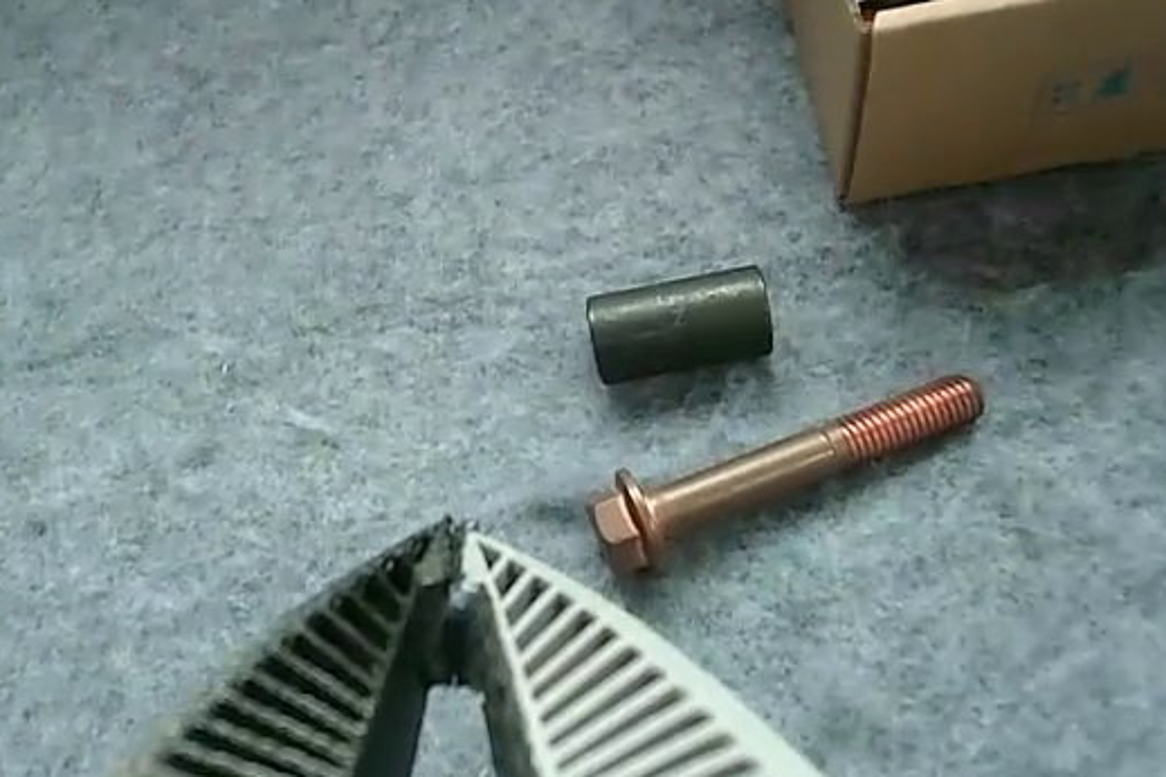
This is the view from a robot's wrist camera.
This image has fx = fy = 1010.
Test: the sleeve width greater than 4 cm? -> no
The sleeve — how long is it? Tell me briefly. -> Best guess, 3.4 cm.
Camera-to-bolt range? Tell me briefly. -> About 18.4 cm.
